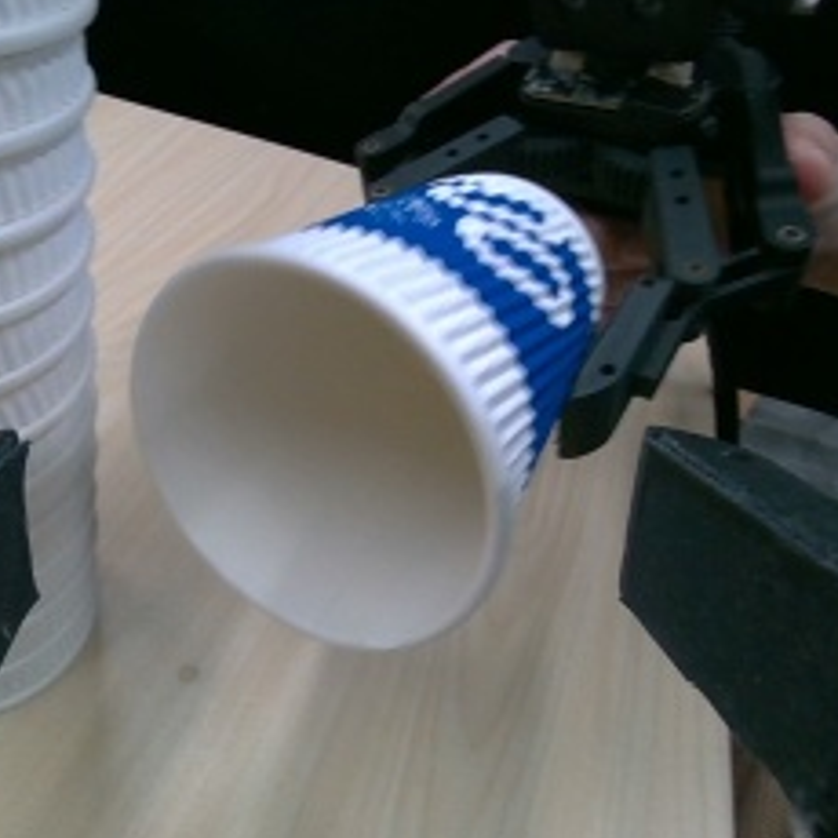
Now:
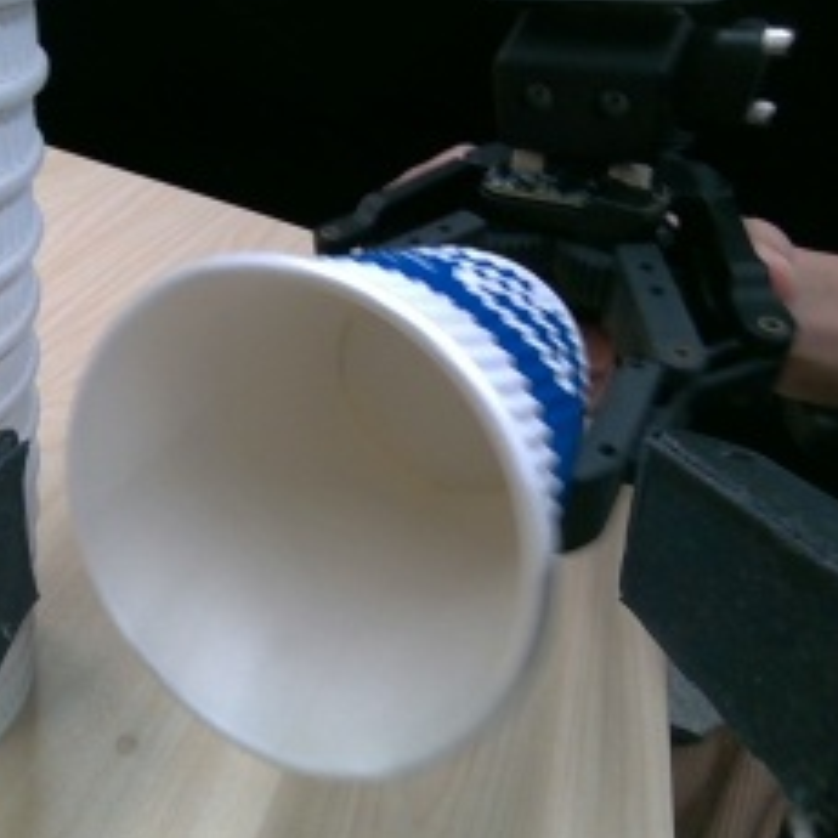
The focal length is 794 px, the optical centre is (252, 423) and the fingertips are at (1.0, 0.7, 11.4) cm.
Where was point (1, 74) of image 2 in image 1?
[54, 5]
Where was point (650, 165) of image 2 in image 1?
[692, 61]
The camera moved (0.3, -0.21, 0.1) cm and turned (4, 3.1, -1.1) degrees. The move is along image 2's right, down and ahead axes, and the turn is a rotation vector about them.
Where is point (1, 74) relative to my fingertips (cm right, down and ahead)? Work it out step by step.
Match in image 1: (54, 5)
Lens distortion: small
Without the rotation = (54, 5) rotated by (-4, -3.1, 1.1) degrees = (23, 64)
Parallax in x = 23 - 1 = 22 px
Pixels from centre = 23 - 252 = -229 px
Depth = (focal length · move right - pixels from centre · move ahead) / parallax = (794 · 0.3 - (-229) · 0.1) / 22 = (238.2 - (-22.9)) / 22 = 261.1 / 22 = 11.9 cm
Right of the camera = (x - centre x) · depth / focal length = (1 - 252) · 11.9 / 794 = -3.8 cm
Down from the camera = (y - centre y) · depth / focal length = (74 - 423) · 11.9 / 794 = -5.2 cm
From the fingertips = (right, down, depth) - fingertips = (-3.8, -5.2, 11.9) - (1.0, 0.7, 11.4) = (-4.8, -5.9, 0.5) cm
Is that point where the fingertips would close? no
